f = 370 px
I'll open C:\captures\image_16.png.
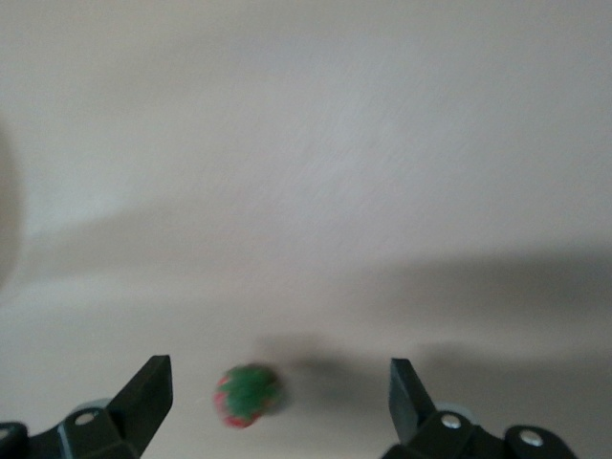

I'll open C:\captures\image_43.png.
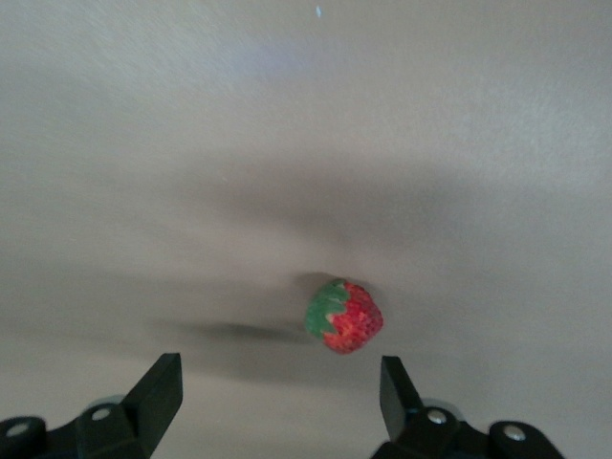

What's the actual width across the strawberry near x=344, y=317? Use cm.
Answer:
3.2
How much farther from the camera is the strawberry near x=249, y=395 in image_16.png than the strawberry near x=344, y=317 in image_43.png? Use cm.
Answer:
4.2
